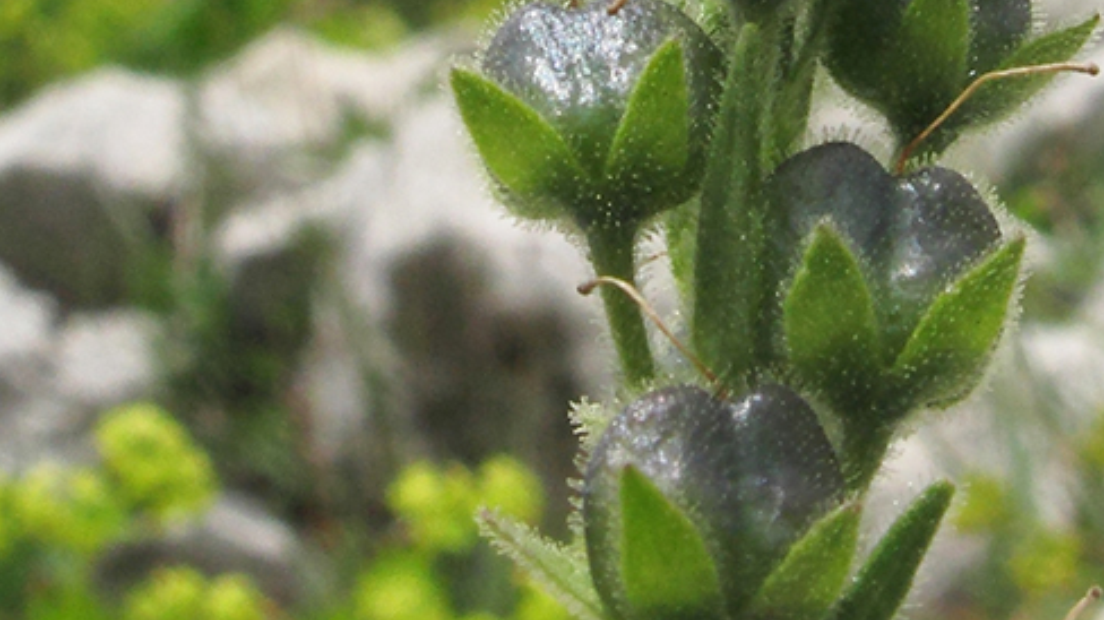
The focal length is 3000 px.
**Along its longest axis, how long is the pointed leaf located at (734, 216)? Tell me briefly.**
The estimated length of the pointed leaf located at (734, 216) is 0.01 metres.

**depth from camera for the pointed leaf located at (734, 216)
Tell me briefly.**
The pointed leaf located at (734, 216) appears at a camera distance of 0.09 metres.

